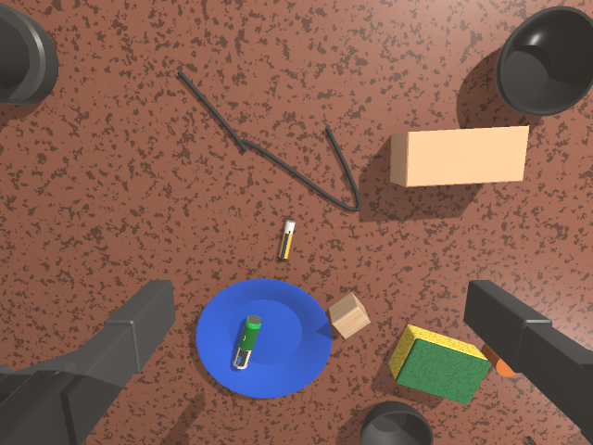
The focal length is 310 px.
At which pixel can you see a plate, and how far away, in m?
(278,342), 0.388 m

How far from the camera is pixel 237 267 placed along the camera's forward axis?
36.8 cm

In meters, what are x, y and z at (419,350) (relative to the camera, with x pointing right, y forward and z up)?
(0.143, 0.356, -0.149)

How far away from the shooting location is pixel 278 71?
0.32 metres

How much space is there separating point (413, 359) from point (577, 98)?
314 mm

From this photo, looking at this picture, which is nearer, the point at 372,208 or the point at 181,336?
the point at 372,208

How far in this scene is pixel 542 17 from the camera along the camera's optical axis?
283 mm

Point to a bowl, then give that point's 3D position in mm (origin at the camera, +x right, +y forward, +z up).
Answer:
(547,62), at (256, 313, 163)

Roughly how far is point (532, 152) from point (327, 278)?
268 mm

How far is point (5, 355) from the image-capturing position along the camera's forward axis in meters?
0.40

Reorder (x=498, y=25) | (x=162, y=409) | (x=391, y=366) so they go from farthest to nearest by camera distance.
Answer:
1. (x=162, y=409)
2. (x=391, y=366)
3. (x=498, y=25)

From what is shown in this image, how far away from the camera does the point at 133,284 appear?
37.3 cm

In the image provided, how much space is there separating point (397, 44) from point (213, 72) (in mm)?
191

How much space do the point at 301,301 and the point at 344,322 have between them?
5.4 centimetres

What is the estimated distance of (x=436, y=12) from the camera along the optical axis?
305mm

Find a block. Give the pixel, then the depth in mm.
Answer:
[348, 315], 342 mm

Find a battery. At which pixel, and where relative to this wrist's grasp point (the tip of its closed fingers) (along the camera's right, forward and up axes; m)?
[286,239], offset (-0.020, 0.235, 0.010)

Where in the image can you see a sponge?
(438, 364)

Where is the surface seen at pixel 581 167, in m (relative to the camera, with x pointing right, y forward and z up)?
(0.318, 0.342, 0.062)

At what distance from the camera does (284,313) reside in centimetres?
37.8

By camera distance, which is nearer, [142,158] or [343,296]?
[142,158]

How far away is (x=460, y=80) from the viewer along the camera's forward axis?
0.32 m
